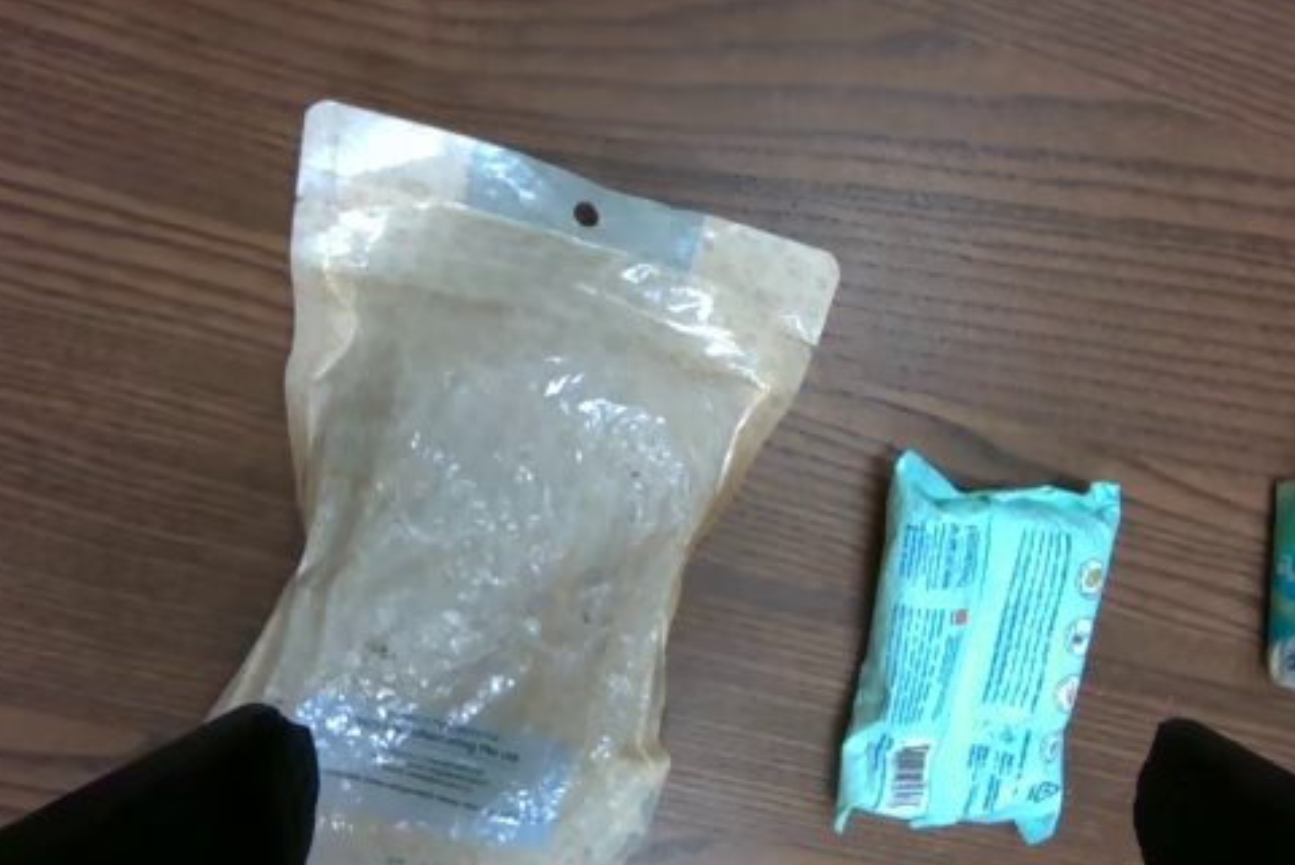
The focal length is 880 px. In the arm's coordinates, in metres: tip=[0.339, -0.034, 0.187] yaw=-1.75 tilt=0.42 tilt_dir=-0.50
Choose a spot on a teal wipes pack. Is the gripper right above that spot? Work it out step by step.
Teal wipes pack: at (997, 553)
Spot straight below the gripper: (632, 534)
Gap right in the picture ≈ 0.114 m
Gap up in the picture ≈ -0.008 m
Picture right, in the arm's axes = (cos(yaw), sin(yaw)) = (cos(-1.75), sin(-1.75)) = (-0.178, -0.984)
Picture up, in the arm's axes = (-sin(yaw), cos(yaw)) = (0.984, -0.178)
Move = gap right · picture right + gap up · picture up = 0.114 · (-0.178, -0.984) + (-0.008) · (0.984, -0.178) = (-0.028, -0.111) m
Goal = tip + move = (0.339, -0.034) + (-0.028, -0.111) = (0.311, -0.145) m
Length of the move = √((-0.028)² + (-0.111)²) = 0.114 m
Lined up (within 0.02 m)? 0.114 ≥ 0.02, so no
